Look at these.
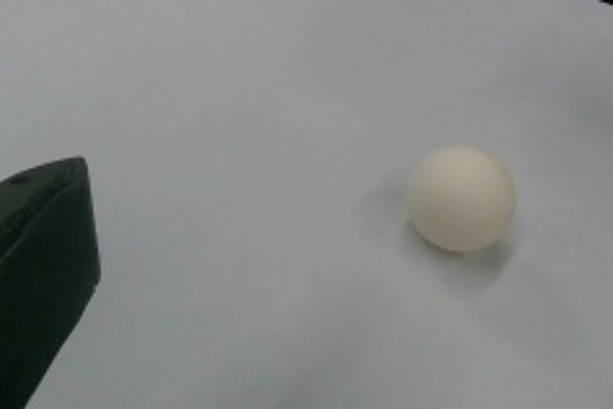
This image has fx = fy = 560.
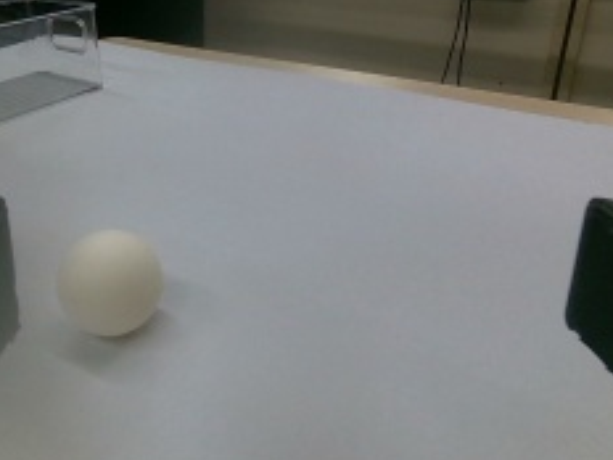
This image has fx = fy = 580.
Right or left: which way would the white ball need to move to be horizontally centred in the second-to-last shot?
left
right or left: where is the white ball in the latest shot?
left
